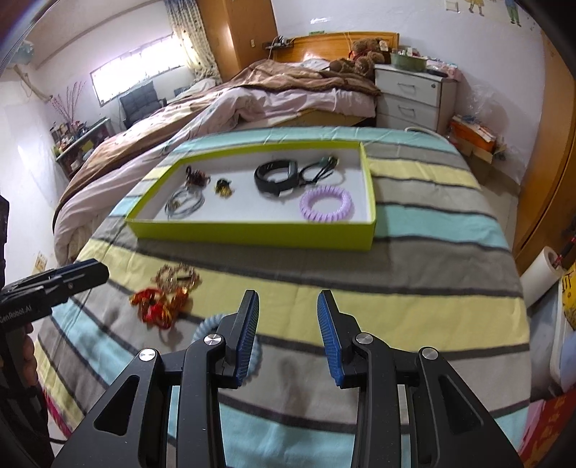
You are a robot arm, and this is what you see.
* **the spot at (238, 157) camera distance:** 11.8 inches
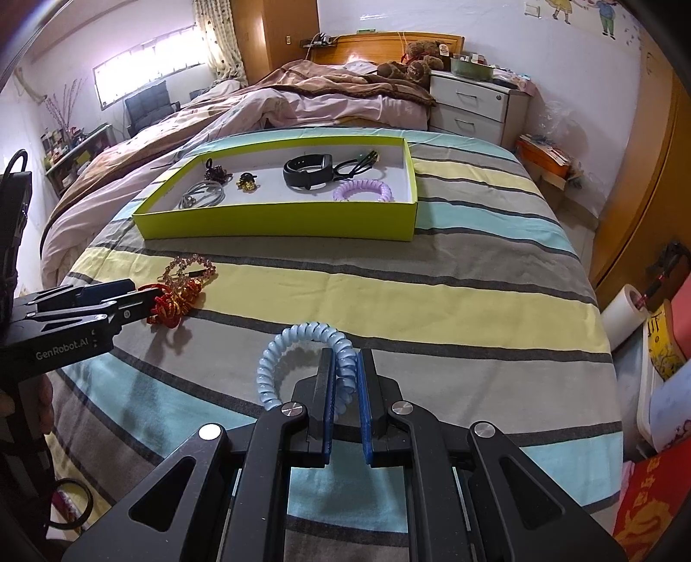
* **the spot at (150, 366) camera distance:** 5.5 inches
